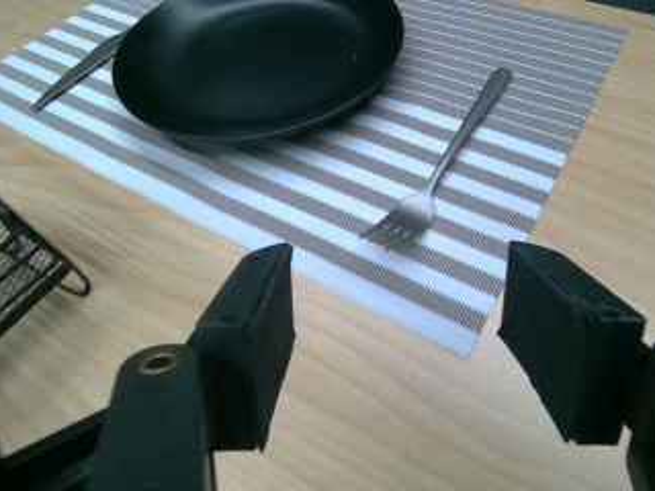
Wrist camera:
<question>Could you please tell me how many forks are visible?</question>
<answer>There is one fork.</answer>
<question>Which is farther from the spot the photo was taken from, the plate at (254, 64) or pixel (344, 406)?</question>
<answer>The plate at (254, 64) lies farther out.</answer>
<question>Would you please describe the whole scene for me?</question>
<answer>A light wooden table holds a striped grey and white placemat with a dark plate and metal cutlery on it. Part of a black wire object is visible at the left edge. The dark jaws of a gripper reach into the view from the bottom and right.</answer>
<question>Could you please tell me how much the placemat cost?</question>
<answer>I'm sorry, but I can't tell the placemat's price from the photo.</answer>
